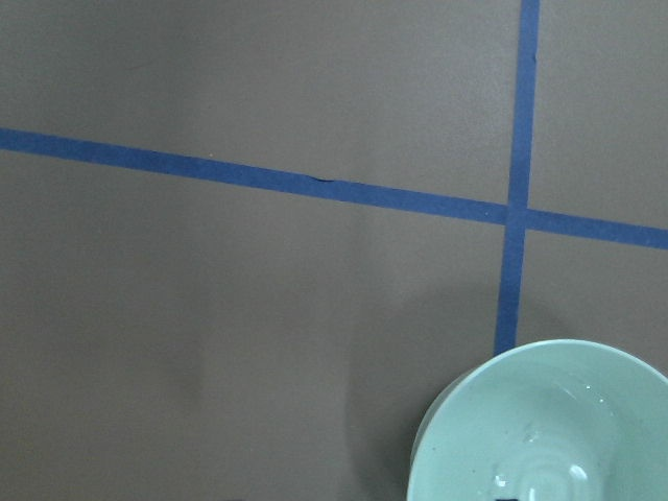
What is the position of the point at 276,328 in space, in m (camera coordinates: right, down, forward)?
(-0.026, 0.034, 0.221)

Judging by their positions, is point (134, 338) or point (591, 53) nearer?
point (134, 338)

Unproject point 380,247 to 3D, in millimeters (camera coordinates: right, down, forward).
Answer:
(22, -2, 228)

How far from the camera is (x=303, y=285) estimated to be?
22.4 cm

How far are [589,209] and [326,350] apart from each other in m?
0.144

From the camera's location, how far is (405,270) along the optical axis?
22.7 centimetres

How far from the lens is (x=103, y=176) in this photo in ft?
0.740

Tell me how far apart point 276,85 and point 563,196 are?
150mm

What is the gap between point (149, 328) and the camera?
0.218 metres

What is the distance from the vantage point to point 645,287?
9.14 inches

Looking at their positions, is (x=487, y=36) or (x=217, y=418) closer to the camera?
(x=217, y=418)

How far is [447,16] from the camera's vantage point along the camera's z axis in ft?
0.804

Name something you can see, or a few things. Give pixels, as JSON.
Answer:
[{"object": "water", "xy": [552, 470]}]

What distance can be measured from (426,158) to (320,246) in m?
0.067

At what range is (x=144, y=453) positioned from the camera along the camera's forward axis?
0.211 meters

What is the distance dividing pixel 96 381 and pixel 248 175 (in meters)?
0.115

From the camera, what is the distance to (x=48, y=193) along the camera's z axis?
223mm
